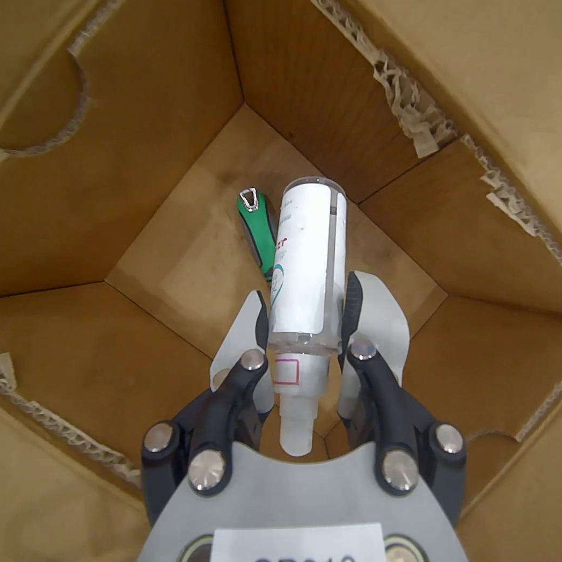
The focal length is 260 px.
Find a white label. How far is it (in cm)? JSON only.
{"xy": [343, 544], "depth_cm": 5.8}
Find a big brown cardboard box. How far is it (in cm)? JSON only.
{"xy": [129, 118], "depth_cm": 14.0}
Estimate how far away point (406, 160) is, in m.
0.158
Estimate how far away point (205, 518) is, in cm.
5.8
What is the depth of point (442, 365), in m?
0.242
